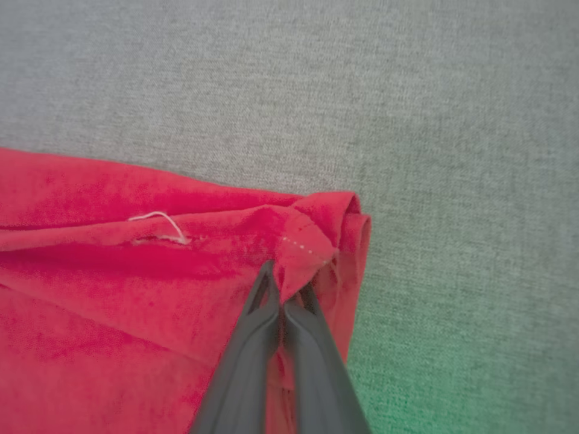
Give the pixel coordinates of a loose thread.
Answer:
[175, 226]

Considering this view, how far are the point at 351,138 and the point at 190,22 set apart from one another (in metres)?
0.111

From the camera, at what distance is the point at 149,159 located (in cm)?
13.2

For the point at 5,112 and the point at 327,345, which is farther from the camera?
the point at 5,112

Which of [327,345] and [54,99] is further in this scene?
[54,99]

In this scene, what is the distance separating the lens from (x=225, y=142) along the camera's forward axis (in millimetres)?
130

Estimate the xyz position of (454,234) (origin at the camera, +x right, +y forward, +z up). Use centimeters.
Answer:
(6.0, 11.0, -0.7)

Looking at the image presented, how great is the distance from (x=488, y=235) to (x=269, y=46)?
12.7cm

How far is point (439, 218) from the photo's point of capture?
112 millimetres

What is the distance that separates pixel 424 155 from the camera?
0.394ft

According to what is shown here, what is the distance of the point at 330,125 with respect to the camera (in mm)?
127

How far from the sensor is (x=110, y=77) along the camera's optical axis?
0.488 ft

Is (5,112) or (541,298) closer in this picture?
(541,298)

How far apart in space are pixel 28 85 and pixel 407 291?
217mm

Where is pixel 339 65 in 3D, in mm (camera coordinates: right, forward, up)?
(23, 137, 70)

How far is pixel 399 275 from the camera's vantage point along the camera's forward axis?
10.9cm

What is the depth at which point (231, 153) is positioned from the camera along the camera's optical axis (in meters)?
0.128
